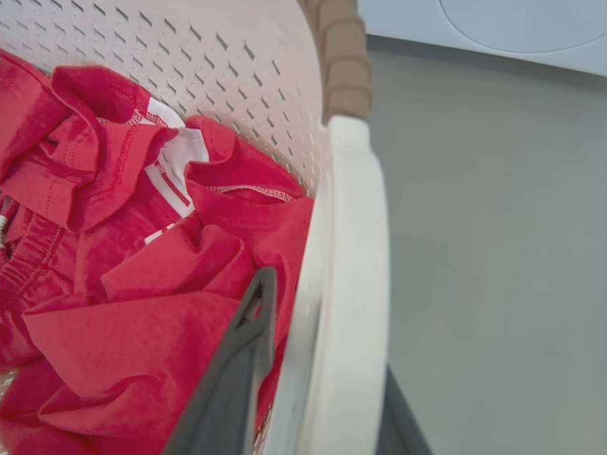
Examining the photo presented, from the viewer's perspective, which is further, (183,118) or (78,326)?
(183,118)

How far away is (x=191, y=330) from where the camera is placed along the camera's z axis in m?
0.121

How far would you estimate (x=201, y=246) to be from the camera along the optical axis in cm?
13.1

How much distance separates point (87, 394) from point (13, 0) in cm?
16.8

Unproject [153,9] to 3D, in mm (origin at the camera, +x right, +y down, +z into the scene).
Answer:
(-54, -79, 125)

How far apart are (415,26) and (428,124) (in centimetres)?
5.0

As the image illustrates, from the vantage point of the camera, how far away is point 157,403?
0.121m

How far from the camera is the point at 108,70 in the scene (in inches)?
6.43

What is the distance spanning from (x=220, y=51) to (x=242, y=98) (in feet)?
0.063

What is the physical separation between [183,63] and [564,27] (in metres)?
0.174

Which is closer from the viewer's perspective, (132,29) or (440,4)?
(132,29)

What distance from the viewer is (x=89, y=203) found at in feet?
0.549

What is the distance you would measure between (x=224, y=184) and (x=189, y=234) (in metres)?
0.031

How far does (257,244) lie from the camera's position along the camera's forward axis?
0.136m

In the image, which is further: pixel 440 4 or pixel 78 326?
pixel 440 4

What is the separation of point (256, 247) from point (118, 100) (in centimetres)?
11.0

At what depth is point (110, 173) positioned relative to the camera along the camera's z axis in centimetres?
16.8

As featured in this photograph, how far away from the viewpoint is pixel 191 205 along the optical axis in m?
0.165

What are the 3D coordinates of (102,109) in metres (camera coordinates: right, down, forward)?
(-0.103, -0.060, 0.175)

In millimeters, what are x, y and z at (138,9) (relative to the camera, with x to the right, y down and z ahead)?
(-61, -81, 128)

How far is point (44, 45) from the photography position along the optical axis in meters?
0.162
